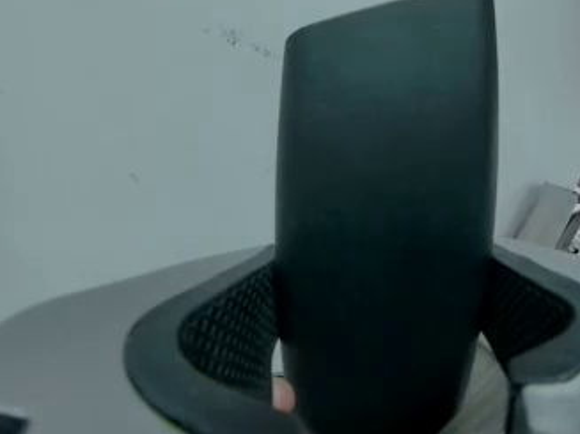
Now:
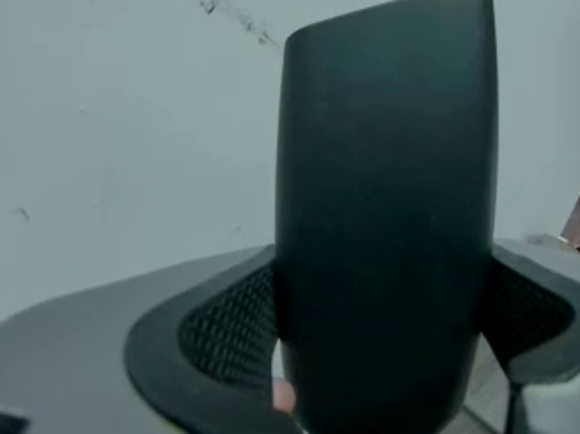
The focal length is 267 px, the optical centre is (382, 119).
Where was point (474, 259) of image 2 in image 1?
on the gripper
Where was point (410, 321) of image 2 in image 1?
on the gripper
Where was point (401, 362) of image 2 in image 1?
on the gripper
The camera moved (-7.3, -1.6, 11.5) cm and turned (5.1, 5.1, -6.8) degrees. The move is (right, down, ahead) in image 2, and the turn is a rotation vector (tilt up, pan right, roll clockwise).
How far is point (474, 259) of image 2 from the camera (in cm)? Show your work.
Match in image 1: it moves with the camera, so can't triangulate
Depth by eye ~ 8.2 cm
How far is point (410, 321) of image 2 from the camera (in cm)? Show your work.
Match in image 1: it moves with the camera, so can't triangulate
Depth by eye ~ 8.1 cm
